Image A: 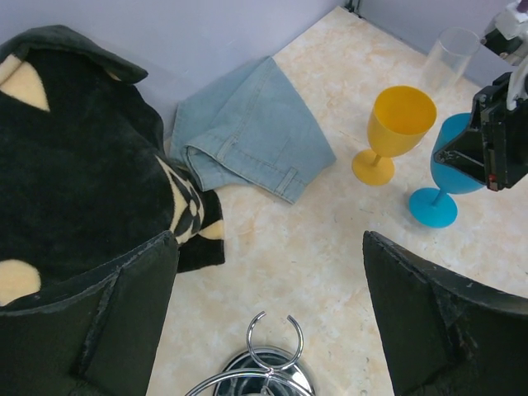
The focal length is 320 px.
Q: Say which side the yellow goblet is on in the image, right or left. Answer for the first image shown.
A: right
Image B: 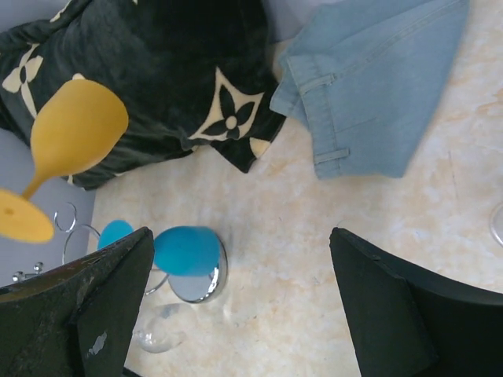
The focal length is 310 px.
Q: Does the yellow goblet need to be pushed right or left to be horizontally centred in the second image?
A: right
